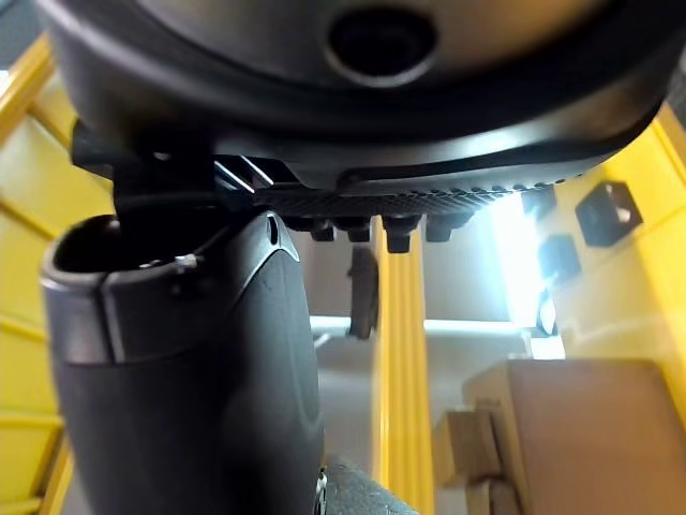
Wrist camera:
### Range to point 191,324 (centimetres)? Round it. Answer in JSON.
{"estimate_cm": 6}

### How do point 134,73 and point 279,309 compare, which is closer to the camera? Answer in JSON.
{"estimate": "point 134,73"}

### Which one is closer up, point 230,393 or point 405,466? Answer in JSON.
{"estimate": "point 230,393"}

